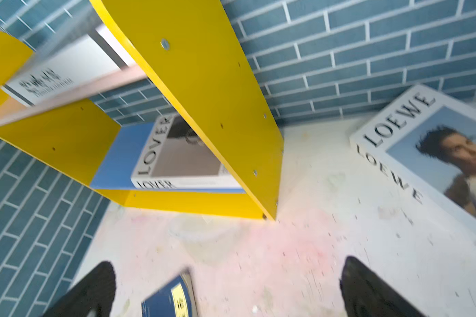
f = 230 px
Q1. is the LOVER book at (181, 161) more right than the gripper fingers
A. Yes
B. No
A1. B

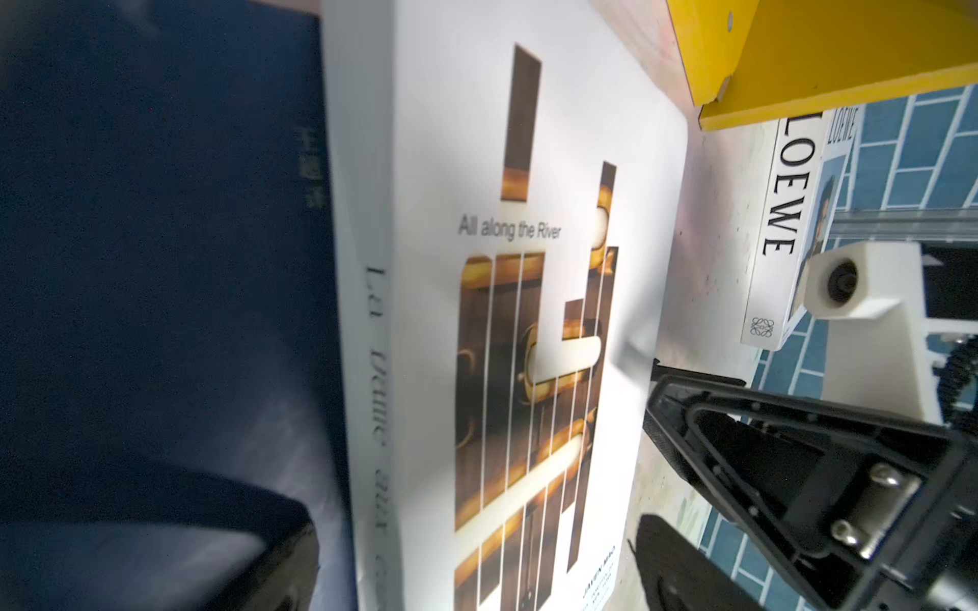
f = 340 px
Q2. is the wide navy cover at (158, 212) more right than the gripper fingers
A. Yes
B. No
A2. B

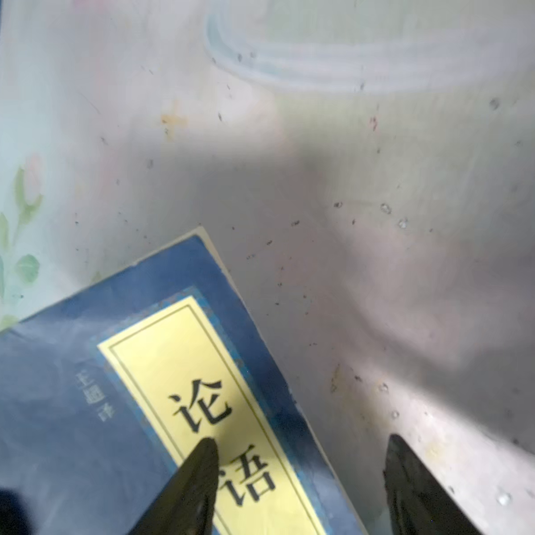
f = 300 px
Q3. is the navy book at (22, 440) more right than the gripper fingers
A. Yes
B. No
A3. B

